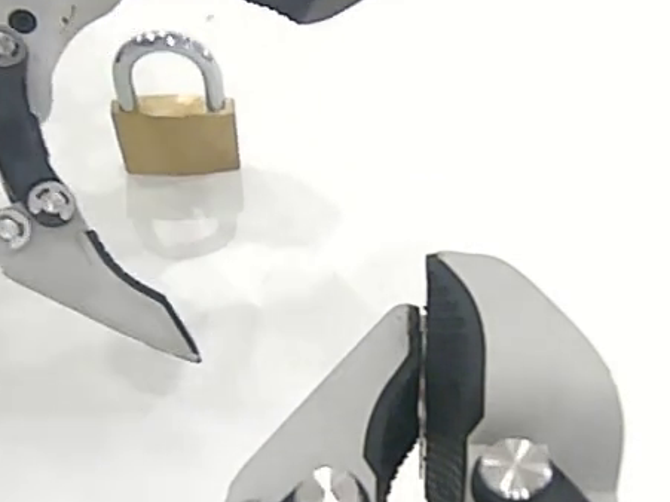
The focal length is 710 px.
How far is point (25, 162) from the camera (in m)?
0.152
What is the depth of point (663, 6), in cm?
39.3
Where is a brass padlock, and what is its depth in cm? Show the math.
Position in the image: (179, 132)
Endpoints: (164, 33), (180, 176)
Apparent span = sqrt((180 - 164)^2 + (176 - 33)^2) = 144 px
True span ≈ 5.7 cm
Depth = focal length * true span / apparent span = 710 * 5.7 / 144 = 28.1 cm
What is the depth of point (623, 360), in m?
0.262
